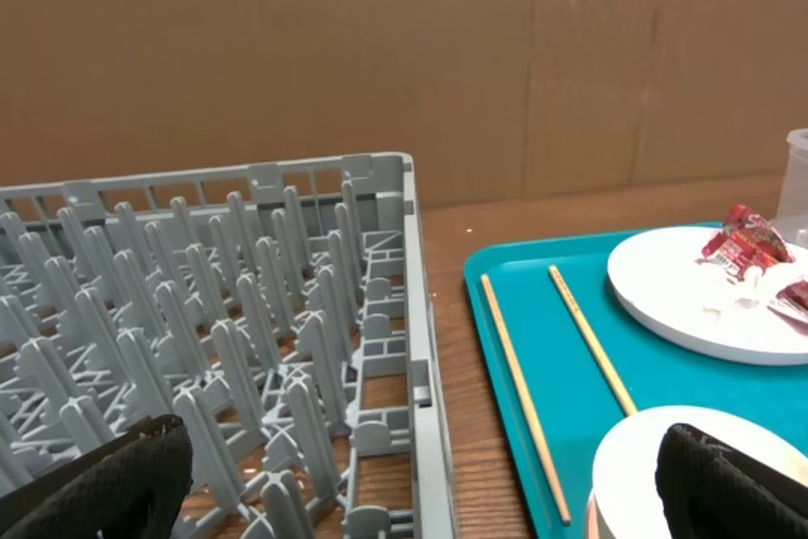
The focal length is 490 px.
The side of the gripper that the dish rack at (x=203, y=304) is on is the left.
The z-distance from the camera to the dish rack is thirty-eight centimetres.
